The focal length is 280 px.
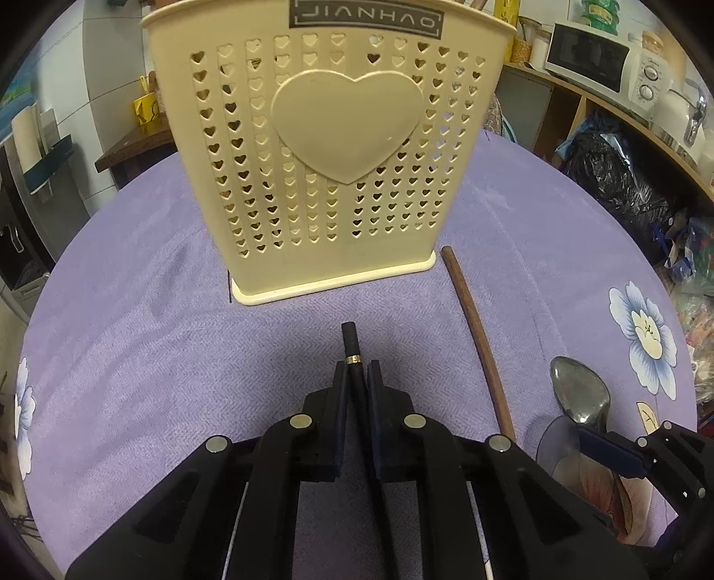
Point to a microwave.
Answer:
(594,56)

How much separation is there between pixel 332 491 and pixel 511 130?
3.687 ft

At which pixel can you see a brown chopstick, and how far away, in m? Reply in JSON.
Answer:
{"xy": [475, 339], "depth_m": 0.145}

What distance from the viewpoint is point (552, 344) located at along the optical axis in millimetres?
146

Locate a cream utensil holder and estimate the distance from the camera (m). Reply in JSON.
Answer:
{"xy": [330, 156], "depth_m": 0.095}

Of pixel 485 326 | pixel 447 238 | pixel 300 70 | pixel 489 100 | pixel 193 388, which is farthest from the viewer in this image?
pixel 447 238

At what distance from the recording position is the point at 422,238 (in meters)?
0.153

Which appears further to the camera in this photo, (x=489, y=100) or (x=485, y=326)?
(x=485, y=326)

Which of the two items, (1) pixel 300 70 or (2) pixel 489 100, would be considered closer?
(1) pixel 300 70

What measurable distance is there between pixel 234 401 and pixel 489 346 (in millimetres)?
140

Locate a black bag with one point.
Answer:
(616,174)

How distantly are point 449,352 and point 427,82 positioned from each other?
13.0 cm

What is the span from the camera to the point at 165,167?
264 mm

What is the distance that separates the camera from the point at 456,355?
0.140 metres

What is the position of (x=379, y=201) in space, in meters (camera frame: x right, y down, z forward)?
(0.010, -0.046, 0.123)

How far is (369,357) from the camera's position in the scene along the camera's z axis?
13.7 cm

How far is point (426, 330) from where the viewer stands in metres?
0.148

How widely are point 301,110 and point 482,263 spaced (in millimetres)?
158

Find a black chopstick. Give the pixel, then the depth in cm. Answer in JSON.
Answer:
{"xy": [350, 344], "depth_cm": 13.5}

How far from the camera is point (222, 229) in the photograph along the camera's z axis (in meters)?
0.109

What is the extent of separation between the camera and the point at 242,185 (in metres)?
0.095

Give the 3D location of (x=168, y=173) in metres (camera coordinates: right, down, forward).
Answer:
(-0.233, -0.155, 0.252)
